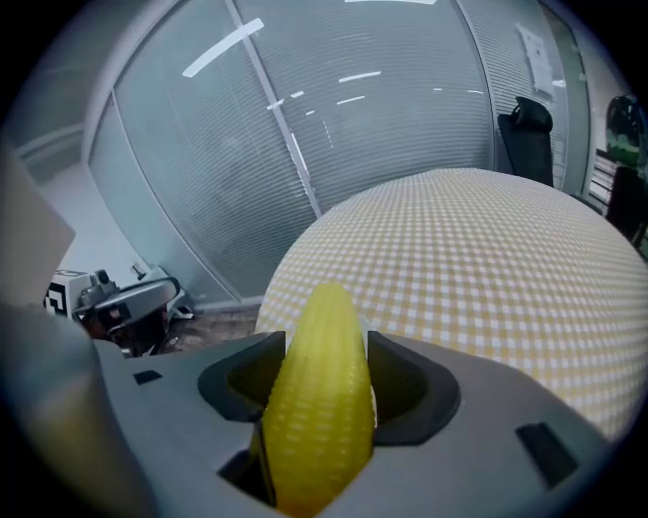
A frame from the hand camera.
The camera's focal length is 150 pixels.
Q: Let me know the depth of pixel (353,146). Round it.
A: Approximately 60 centimetres
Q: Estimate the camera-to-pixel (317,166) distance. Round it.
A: Approximately 67 centimetres
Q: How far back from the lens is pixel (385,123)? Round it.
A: Approximately 52 centimetres
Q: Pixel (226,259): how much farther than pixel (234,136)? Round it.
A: Approximately 50 centimetres
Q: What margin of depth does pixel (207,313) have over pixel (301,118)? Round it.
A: Approximately 101 centimetres
